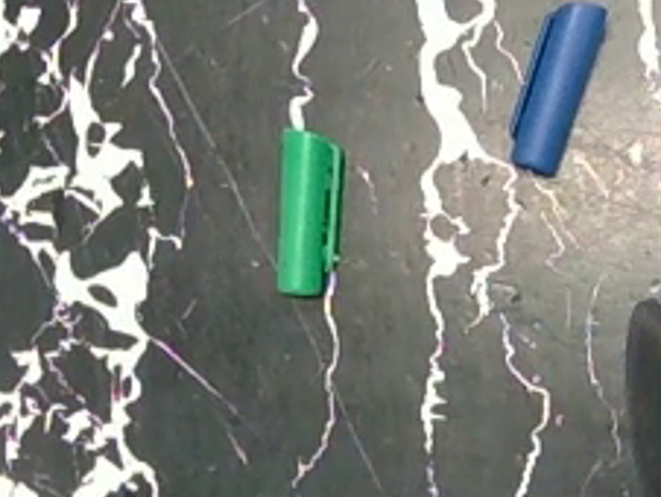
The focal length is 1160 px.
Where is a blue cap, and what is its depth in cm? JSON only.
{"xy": [568, 39], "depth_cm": 27.5}
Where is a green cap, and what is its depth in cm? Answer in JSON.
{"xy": [308, 156], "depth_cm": 28.8}
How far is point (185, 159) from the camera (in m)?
0.31
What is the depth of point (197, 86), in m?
0.31
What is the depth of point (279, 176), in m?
0.30
